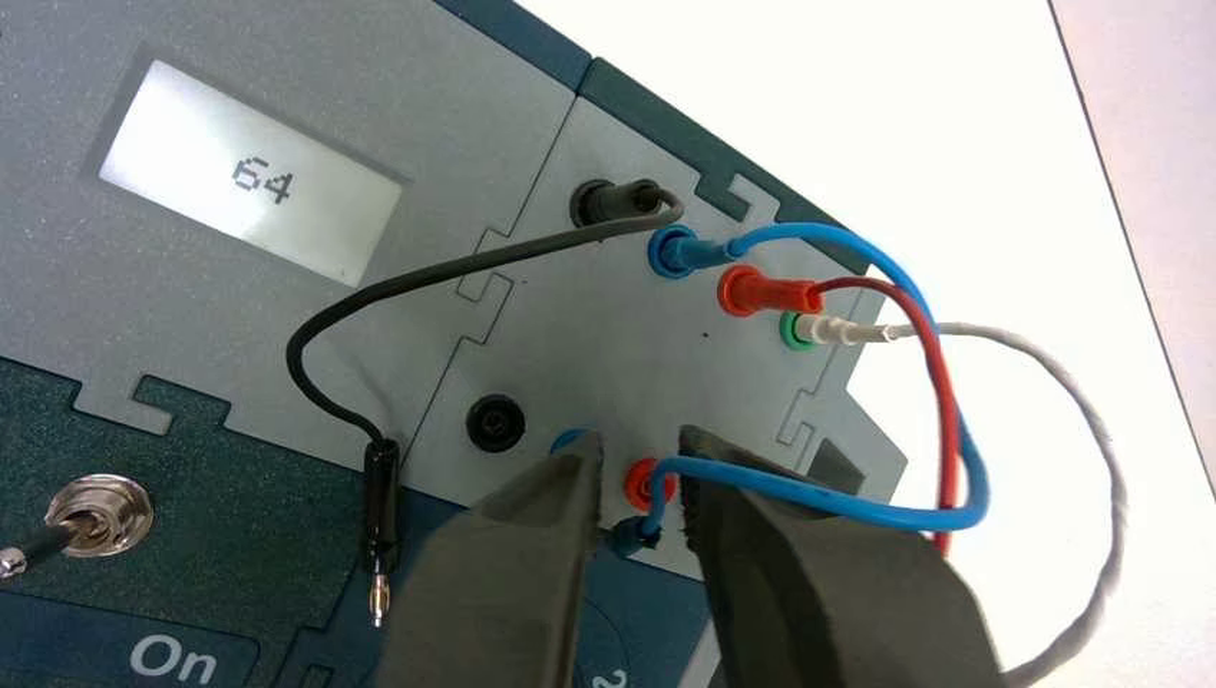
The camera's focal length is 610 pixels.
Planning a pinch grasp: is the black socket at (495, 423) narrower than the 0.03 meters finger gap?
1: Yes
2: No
1
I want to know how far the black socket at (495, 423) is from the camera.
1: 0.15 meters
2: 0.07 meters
1
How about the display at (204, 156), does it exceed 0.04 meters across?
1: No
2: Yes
1
